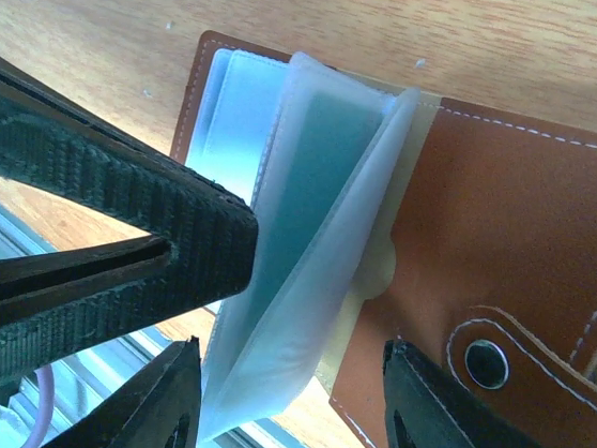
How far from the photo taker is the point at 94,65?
191 mm

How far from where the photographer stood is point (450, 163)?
12.4 centimetres

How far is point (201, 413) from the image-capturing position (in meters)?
0.100

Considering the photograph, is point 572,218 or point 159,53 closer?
point 572,218

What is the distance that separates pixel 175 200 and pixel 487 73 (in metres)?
0.100

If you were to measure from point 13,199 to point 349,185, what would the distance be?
208 millimetres

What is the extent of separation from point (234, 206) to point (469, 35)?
93 mm

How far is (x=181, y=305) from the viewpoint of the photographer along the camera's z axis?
0.074m

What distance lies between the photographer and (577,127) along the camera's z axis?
0.113m

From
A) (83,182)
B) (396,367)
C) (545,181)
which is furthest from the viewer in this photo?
(545,181)

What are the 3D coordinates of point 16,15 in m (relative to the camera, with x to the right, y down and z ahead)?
(-0.148, -0.109, 0.213)

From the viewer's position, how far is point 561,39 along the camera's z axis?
0.113 metres

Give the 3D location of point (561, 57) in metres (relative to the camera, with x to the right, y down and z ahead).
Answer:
(0.071, -0.045, 0.113)

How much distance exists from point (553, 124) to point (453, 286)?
0.170ft

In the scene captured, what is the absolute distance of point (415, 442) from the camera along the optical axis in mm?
79

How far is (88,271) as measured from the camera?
0.268 feet

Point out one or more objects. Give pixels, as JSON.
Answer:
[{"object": "teal card", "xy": [319, 175]}]

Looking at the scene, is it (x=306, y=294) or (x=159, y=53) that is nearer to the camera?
(x=306, y=294)
